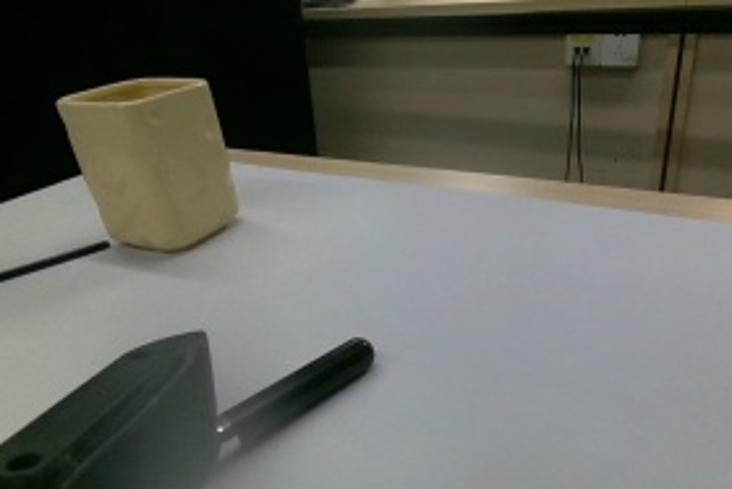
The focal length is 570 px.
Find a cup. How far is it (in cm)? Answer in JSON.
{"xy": [142, 124], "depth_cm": 36.7}
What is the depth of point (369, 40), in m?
1.55
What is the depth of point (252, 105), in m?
1.25
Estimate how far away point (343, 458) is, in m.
0.23
